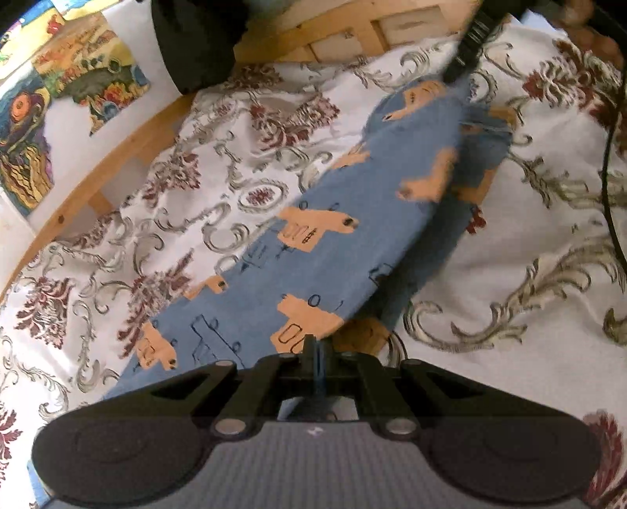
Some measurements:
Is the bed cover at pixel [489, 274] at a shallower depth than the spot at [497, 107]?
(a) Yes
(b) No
(a)
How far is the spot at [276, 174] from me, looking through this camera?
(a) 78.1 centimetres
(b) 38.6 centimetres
(b)
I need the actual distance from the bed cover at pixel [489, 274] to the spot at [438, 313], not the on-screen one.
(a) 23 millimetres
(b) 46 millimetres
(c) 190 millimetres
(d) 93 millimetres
(b)
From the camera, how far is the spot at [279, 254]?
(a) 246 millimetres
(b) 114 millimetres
(a)
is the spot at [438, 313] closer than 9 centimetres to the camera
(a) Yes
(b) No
(b)
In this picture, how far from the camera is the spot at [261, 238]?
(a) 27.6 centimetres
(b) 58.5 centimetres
(a)
